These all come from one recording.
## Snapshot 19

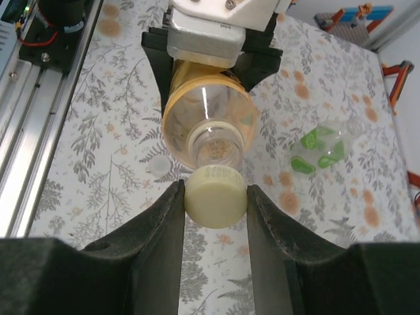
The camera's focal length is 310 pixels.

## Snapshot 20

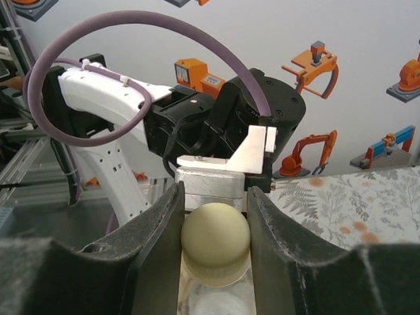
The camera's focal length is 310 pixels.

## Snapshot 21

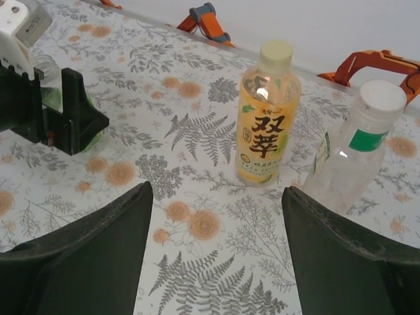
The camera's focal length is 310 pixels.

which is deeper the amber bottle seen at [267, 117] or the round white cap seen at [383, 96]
the amber bottle

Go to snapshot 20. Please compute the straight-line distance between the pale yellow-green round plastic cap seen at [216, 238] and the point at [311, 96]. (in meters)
about 0.749 meters

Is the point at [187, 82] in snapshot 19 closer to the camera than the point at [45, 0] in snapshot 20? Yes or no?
yes

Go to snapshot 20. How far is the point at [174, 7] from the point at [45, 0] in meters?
about 0.266 meters

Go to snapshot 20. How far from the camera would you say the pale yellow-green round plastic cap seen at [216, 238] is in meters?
about 0.124 meters

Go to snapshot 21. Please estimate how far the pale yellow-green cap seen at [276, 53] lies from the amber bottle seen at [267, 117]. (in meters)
about 0.065 meters

